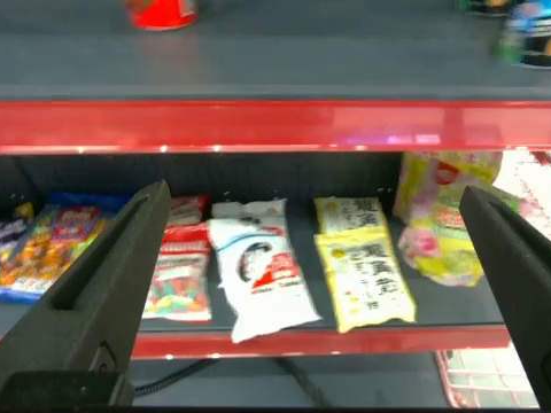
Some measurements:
Q1. depth of the snack bags seen at (256, 270)
Answer in cm.
A1. 57.8 cm

Q2. Could you estimate how far the spot at pixel (366, 116) is from the camera? Answer in cm.
A2. 29.0 cm

Q3. What's the depth to the spot at pixel (437, 61)? Answer in cm.
A3. 33.3 cm

Q4. What is the depth value of the spot at pixel (370, 238)? Answer in cm.
A4. 65.2 cm

Q5. How much distance separates the camera from the spot at pixel (281, 250)? Answer in cm.
A5. 58.8 cm

Q6. The spot at pixel (388, 288) — depth? Answer in cm.
A6. 58.3 cm

Q7. the depth at the spot at pixel (493, 361)? Answer in cm.
A7. 86.7 cm

Q8. Determine the distance from the snack bags seen at (256, 270) to the spot at pixel (493, 361). Answer in cm.
A8. 67.1 cm

